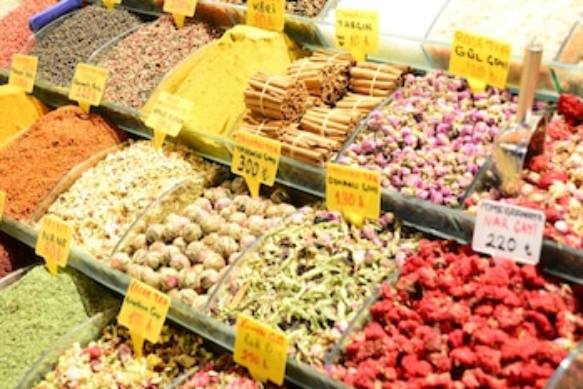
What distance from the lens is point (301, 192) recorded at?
6.92 ft

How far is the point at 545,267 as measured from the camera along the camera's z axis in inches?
62.9

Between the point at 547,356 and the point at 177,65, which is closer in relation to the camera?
the point at 547,356

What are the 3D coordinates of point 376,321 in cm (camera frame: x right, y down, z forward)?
(14, 22, 168)

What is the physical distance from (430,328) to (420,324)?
21 millimetres

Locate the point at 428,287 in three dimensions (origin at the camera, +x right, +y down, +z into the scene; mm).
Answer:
(229, 157, 1667)

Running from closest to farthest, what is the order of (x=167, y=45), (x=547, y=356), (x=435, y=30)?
(x=547, y=356)
(x=435, y=30)
(x=167, y=45)

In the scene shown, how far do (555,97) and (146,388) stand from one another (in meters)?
0.95

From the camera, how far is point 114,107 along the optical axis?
2388mm

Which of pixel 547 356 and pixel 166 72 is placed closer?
pixel 547 356

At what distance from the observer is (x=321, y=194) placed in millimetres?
1976

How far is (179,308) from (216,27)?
3.14ft

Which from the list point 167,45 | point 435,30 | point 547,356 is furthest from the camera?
point 167,45

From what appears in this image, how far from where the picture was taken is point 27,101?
264 centimetres

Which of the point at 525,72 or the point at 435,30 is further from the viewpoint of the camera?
the point at 435,30

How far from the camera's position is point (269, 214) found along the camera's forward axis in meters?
2.03

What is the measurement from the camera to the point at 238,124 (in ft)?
7.39

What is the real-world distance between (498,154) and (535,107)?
215 millimetres

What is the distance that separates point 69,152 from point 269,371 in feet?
3.13

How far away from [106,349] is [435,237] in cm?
72

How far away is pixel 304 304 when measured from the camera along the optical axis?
1.75 m

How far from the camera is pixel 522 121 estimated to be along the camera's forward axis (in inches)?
65.6

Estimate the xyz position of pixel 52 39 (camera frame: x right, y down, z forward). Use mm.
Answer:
(-688, -448, 2752)
